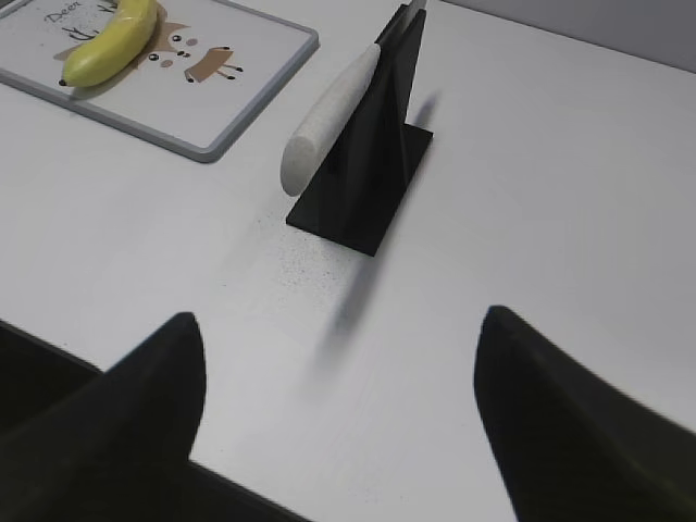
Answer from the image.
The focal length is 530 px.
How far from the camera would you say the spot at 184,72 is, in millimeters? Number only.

530

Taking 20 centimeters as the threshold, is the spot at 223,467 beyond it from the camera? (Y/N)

Y

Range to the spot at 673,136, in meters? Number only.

0.523

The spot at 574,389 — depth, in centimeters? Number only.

8.4

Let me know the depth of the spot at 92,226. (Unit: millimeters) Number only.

418

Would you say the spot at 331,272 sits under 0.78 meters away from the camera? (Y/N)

Y

